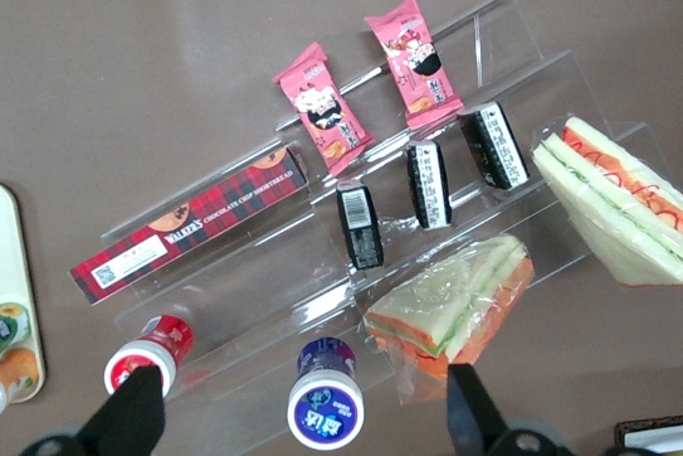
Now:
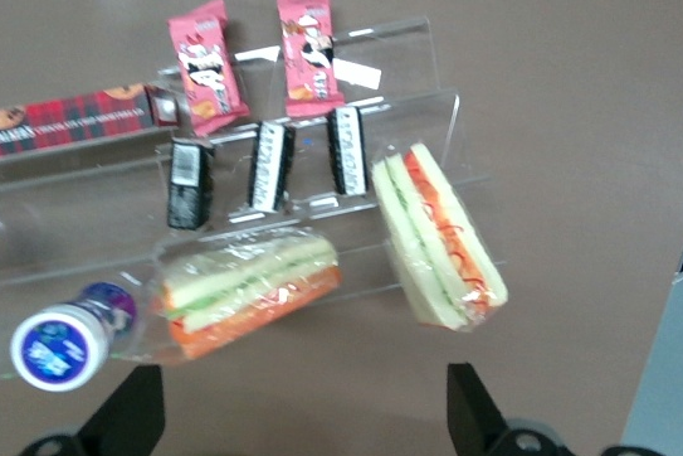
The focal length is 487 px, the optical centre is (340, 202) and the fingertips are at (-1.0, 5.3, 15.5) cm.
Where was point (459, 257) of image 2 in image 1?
[669, 214]
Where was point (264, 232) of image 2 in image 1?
[444, 247]
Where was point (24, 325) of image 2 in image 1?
[292, 399]
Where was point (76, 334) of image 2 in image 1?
[339, 394]
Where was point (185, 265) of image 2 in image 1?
[406, 300]
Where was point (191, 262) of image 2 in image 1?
[410, 296]
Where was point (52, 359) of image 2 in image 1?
[325, 422]
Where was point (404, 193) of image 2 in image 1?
[579, 169]
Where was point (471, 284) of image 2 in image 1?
out of view
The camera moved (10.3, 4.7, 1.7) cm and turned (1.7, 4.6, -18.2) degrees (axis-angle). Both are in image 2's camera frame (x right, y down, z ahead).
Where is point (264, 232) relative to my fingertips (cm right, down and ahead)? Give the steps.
In image 1: (444, 247)
Lens distortion: small
With the camera's turn undone = (444, 247) rotated by (-1.7, -4.6, 18.2) degrees = (383, 285)
Shift in x = 383 − 264 = 119 px
Pixels from centre = 383 − 340 = 43 px
Depth = (focal length × move right − pixels from centre × move ahead) / shift = (487 × 10.3 − 43 × 1.7) / 119 = (5016.1 − 73.1) / 119 = 4943 / 119 = 41.5 cm
Right of the camera = (x − centre x) × depth / focal length = (264 − 340) × 41.5 / 487 = -6.5 cm
Down from the camera = (y − centre y) × depth / focal length = (232 − 202) × 41.5 / 487 = 2.6 cm
From the fingertips = (right, down, depth) − fingertips = (-6.5, 2.6, 41.5) − (-1.0, 5.3, 15.5) = (-5.5, -2.7, 26.0) cm
If I closed now, would that point be between the fingertips? no
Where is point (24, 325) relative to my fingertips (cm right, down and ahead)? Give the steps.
In image 1: (292, 399)
Lens distortion: small
With the camera's turn undone = (292, 399) rotated by (-1.7, -4.6, 18.2) degrees = (188, 387)
Shift in x = 188 − 24 = 164 px
Pixels from centre = 188 − 340 = -152 px
Depth = (focal length × move right − pixels from centre × move ahead) / shift = (487 × 10.3 − (-152) × 1.7) / 164 = (5016.1 − (-258.4)) / 164 = 5274.5 / 164 = 32.2 cm
Right of the camera ≈ -21.2 cm
Down from the camera ≈ 8.3 cm
From the fingertips = (right, down, depth) − fingertips = (-21.2, 8.3, 32.2) − (-1.0, 5.3, 15.5) = (-20.2, 3.0, 16.7) cm
If I closed now, would that point be between the fingertips? no
